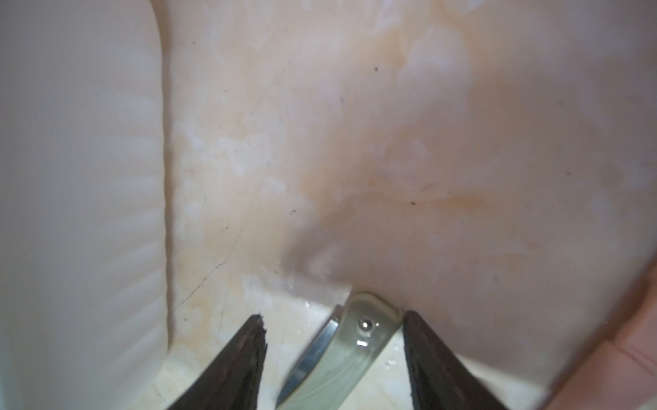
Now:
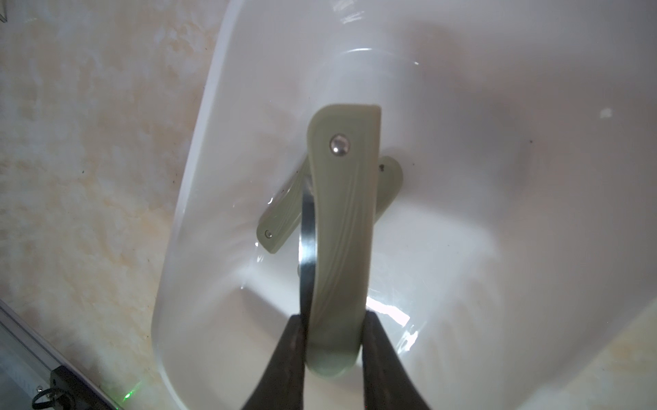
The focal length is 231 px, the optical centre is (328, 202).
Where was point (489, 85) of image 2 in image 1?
out of view
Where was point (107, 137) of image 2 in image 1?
out of view
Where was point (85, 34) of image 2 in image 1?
out of view
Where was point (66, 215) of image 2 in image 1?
out of view
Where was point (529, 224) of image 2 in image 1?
[192, 83]
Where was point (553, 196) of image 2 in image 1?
[195, 40]
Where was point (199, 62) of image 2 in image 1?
out of view
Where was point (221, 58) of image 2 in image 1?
out of view
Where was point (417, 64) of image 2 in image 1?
out of view
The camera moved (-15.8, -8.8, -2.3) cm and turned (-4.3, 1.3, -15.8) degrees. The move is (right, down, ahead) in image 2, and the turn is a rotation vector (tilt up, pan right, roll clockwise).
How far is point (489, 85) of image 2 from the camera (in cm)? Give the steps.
Match in image 1: out of view, so can't triangulate
Depth ≈ 12.0 cm
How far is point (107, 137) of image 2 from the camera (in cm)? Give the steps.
Match in image 1: out of view, so can't triangulate
Depth ≈ 21.7 cm
